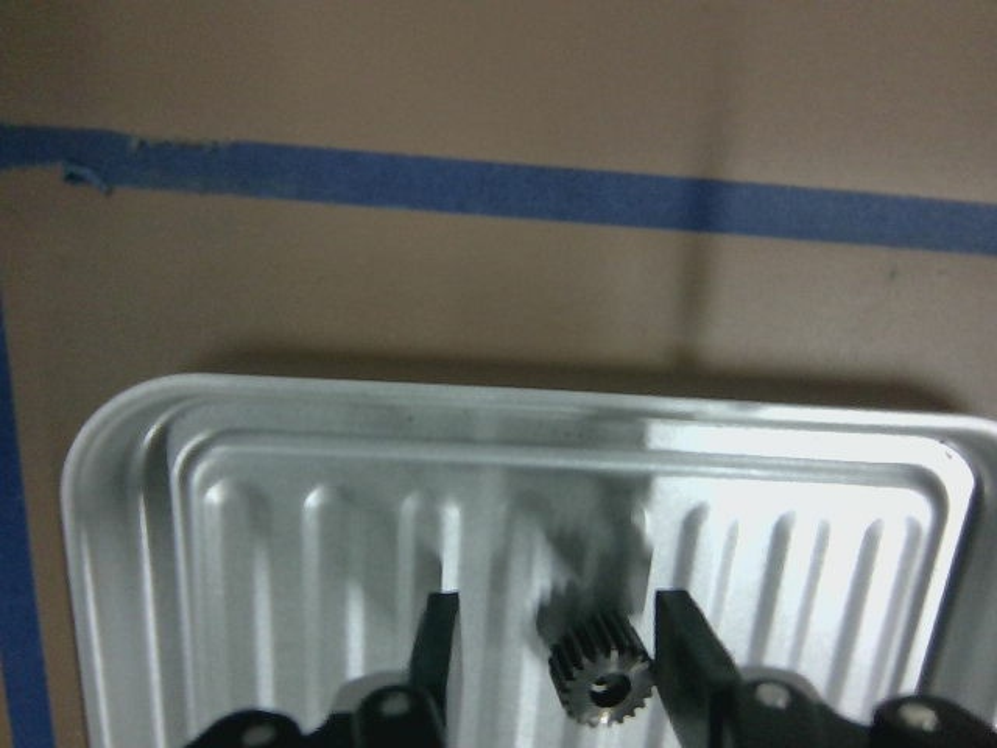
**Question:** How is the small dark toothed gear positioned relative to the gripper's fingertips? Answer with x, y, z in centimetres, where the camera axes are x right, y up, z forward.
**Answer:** [0.8, -0.1, -1.3]

